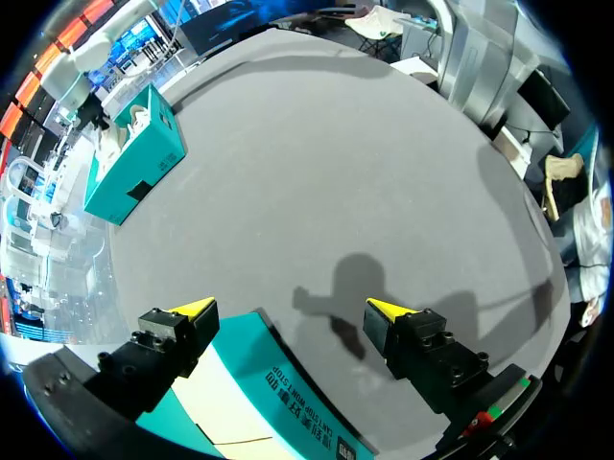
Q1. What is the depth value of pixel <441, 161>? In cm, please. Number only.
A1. 29.7

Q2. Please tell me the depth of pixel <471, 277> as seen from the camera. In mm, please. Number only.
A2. 235

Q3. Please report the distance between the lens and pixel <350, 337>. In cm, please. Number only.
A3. 25.4

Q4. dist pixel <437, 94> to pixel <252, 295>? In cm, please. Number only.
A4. 62.2

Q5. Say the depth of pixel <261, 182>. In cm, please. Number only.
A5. 35.0

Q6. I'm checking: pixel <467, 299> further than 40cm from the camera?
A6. No.

